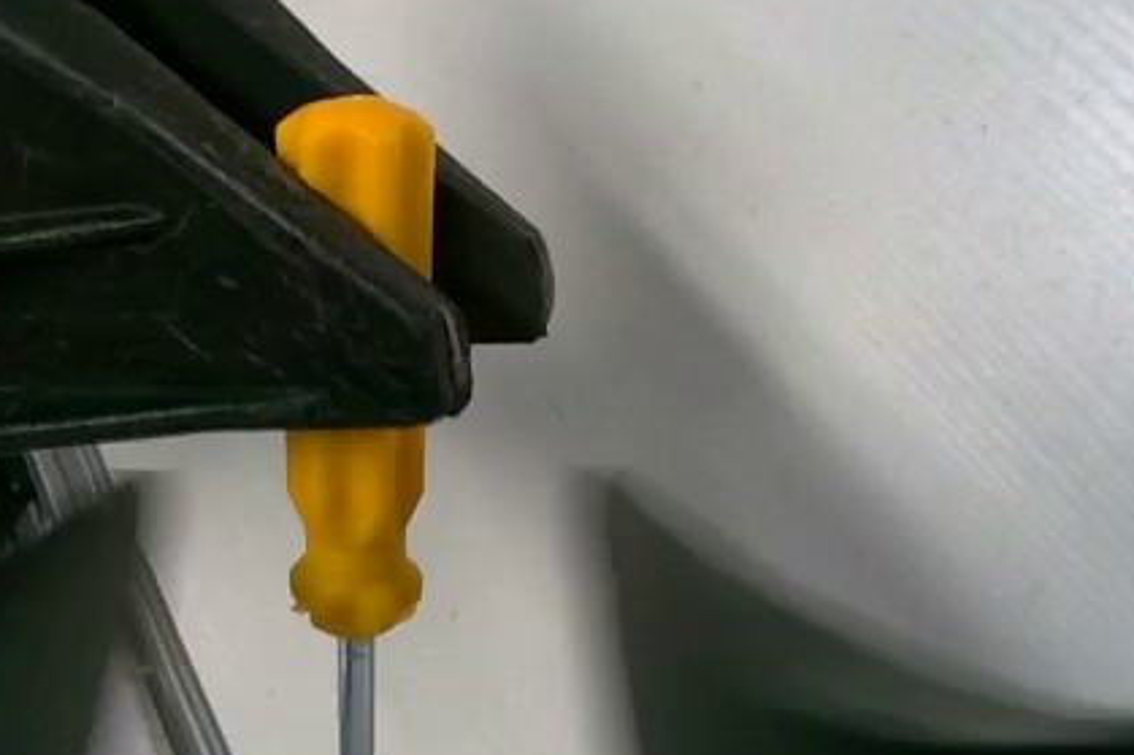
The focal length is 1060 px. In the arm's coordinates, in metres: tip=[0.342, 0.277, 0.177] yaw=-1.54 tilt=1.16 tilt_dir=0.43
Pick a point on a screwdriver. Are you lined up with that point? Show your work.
Screwdriver: pixel (355, 512)
Where the gripper would land if lowered vertically: (812, 504)
Error right in the picture ~ 0.024 m (measured parallel to the ground, though from here the point appears left of the landing spot)
Error up in the picture ~ -0.002 m
Picture right, in the arm's axes = (cos(yaw), sin(yaw)) = (cos(-1.54), sin(-1.54)) = (0.031, -1.000)
Picture up, in the arm's axes = (-sin(yaw), cos(yaw)) = (1.000, 0.031)
Move = error right * picture right + error up * picture up = 0.024 * (0.031, -1.000) + (-0.002) * (1.000, 0.031) = (-0.001, -0.024) m
New position = tip + move = (0.342, 0.277) + (-0.001, -0.024) = (0.341, 0.253) m
Distance to move = sqrt((-0.001)**2 + (-0.024)**2) = 0.024 m
Lined up (within 0.02 m)? 0.024 >= 0.02, so no
